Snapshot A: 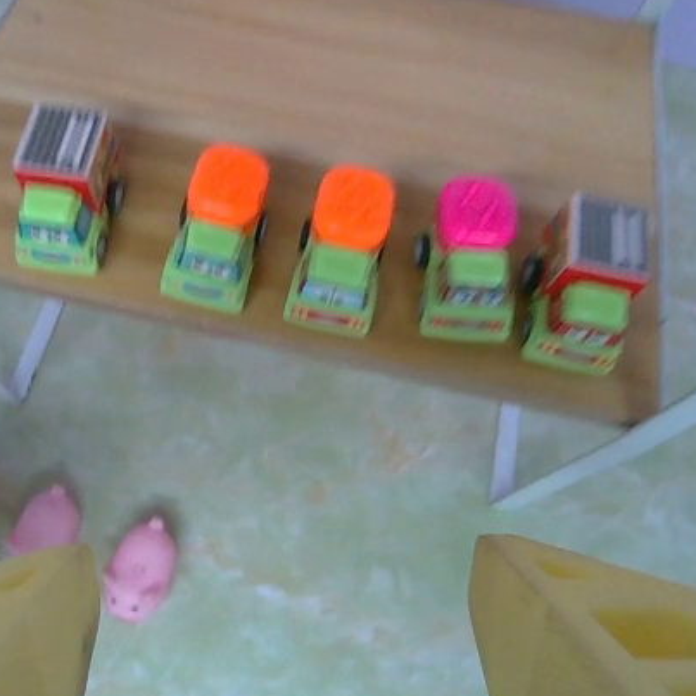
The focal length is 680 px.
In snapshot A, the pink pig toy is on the left.
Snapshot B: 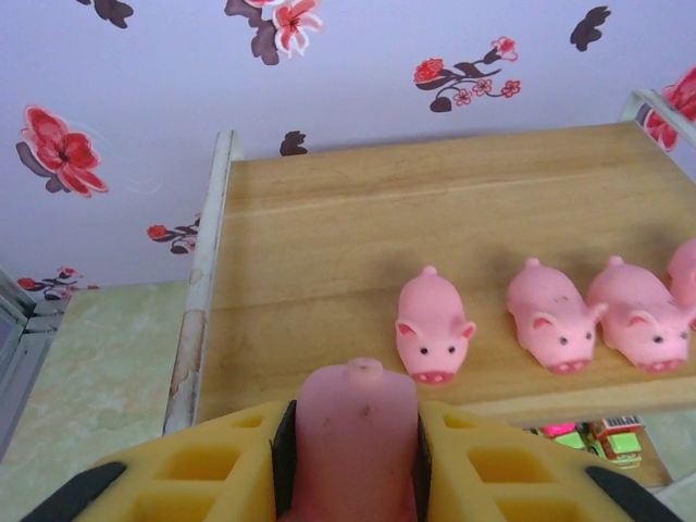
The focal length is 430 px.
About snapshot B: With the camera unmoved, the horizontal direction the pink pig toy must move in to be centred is left.
